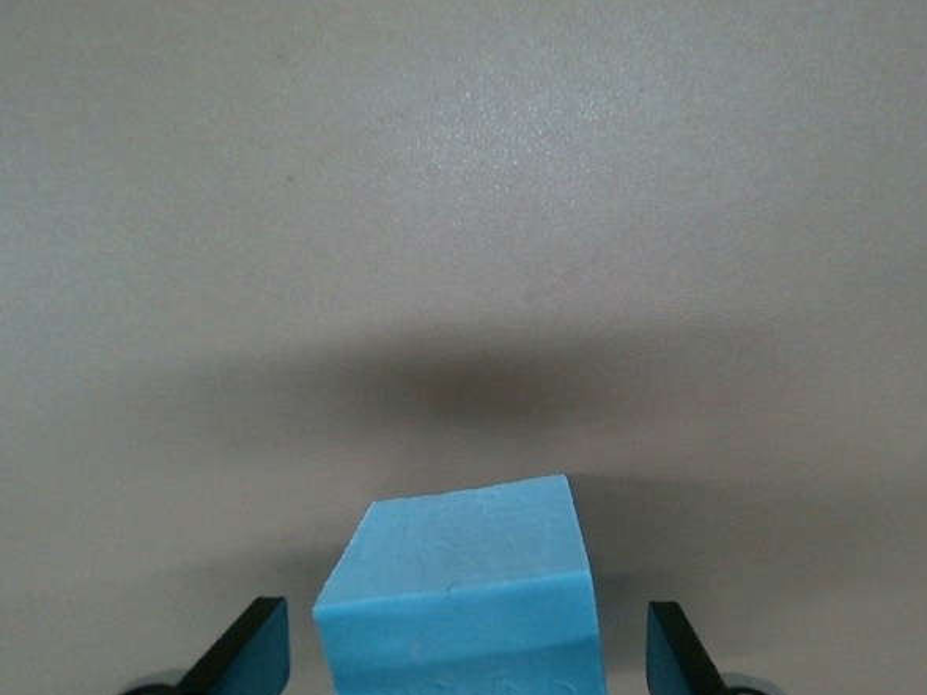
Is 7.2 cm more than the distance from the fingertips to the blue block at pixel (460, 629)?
Yep.
